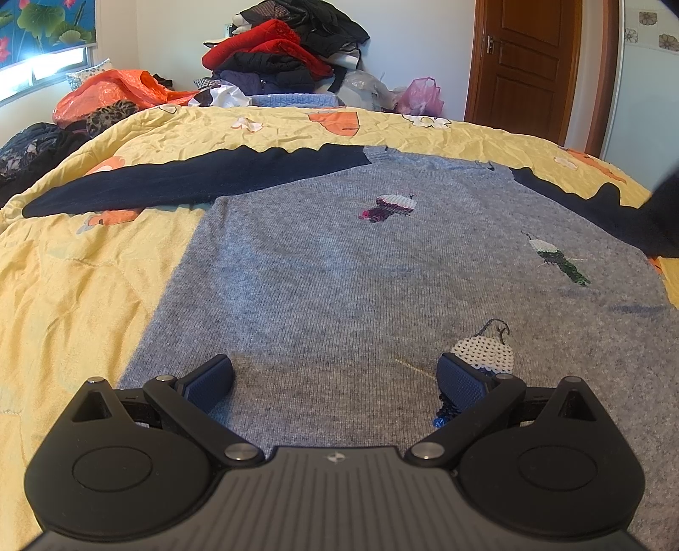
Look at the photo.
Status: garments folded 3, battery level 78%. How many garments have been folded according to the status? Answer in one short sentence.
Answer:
The status says 3 garments have been folded.
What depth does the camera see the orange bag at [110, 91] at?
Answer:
The depth is 59.6 cm.
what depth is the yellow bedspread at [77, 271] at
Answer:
It's about 18.9 cm away.
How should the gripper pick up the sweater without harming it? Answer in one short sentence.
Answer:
Pinch a fold of the fabric gently and avoid snagging the decorations or loose threads.
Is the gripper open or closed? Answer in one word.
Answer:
Open
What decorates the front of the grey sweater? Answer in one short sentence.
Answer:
It has small colourful knitted or stitched motifs scattered on it.
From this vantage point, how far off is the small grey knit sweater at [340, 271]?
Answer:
Depth: 19.7 cm.
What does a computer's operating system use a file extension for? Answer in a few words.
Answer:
Identifying the file type
